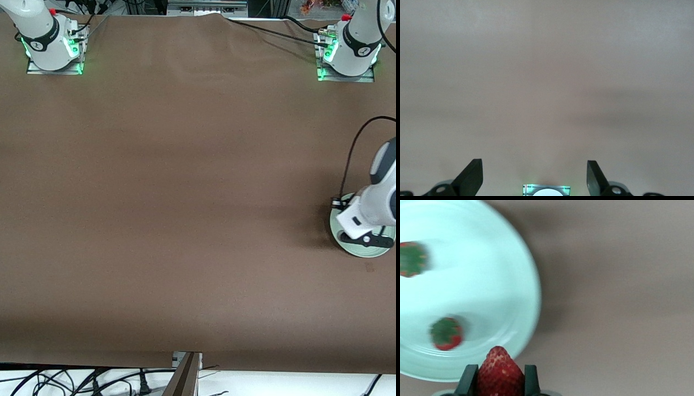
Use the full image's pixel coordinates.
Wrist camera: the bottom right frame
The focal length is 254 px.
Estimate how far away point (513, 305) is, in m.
0.244
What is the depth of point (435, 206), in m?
0.214
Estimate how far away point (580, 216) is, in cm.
22.0
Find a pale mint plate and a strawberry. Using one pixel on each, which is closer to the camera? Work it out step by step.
Pale mint plate: at (502, 255), depth ≈ 22.8 cm
Strawberry: at (499, 382), depth ≈ 13.6 cm
Comparison: 13.6 < 22.8
Closer to the camera: strawberry
